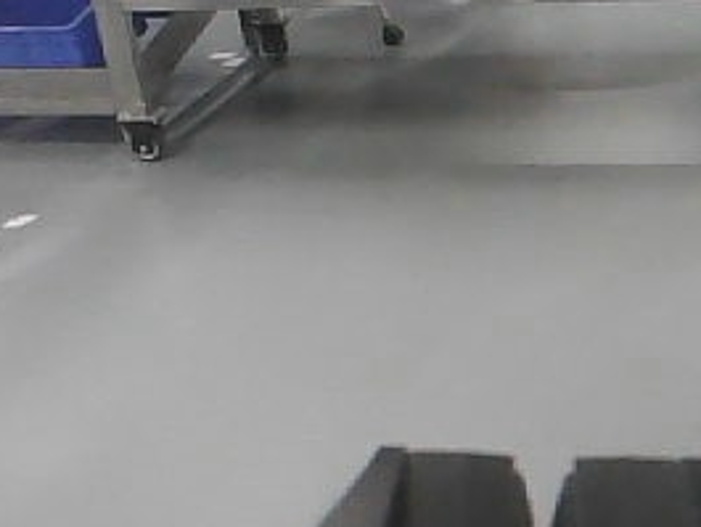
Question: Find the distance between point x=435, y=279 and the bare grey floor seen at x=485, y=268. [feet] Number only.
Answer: 0.3

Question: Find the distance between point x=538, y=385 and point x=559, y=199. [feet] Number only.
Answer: 2.2

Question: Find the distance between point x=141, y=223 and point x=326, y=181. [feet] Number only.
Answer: 1.2

